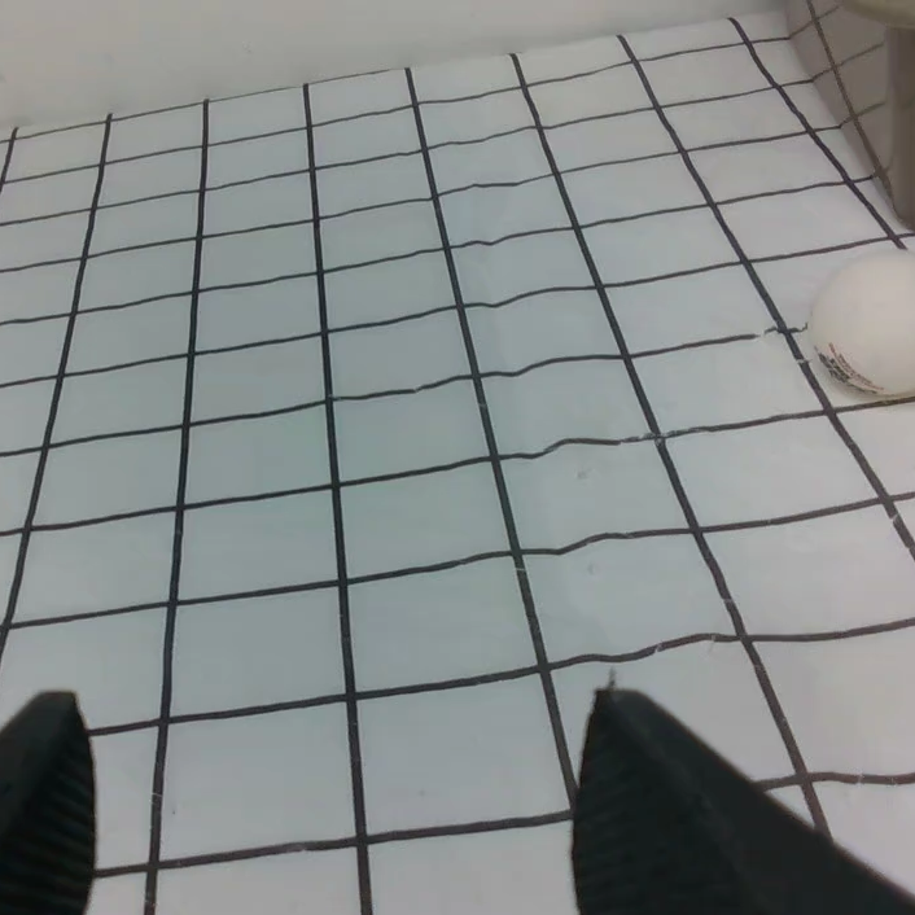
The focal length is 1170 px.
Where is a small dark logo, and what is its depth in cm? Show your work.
Location: (848, 372)
Endpoints: (820, 348), (868, 392)
Size in the image = √((868 - 820)² + (392 - 348)²) = 65 px
True size ≈ 1.8 cm
Distance = focal length × true size / size in the image = 1170 × 1.8 / 65 = 32.4 cm
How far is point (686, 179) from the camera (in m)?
0.439
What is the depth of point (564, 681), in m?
0.286
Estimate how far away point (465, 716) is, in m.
0.284
